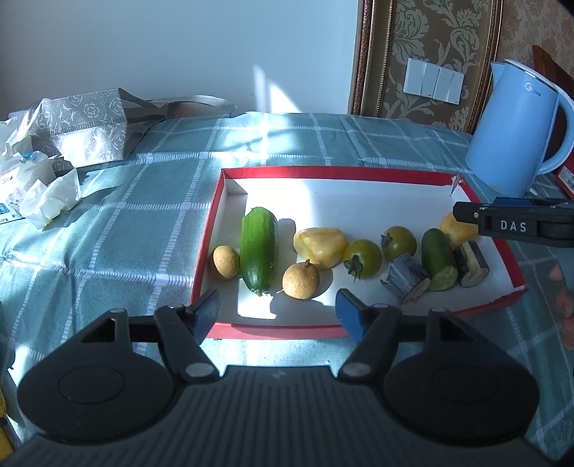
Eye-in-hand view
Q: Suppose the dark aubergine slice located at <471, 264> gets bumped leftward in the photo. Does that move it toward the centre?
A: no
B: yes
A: B
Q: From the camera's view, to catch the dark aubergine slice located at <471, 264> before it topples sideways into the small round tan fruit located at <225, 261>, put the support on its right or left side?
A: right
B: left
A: B
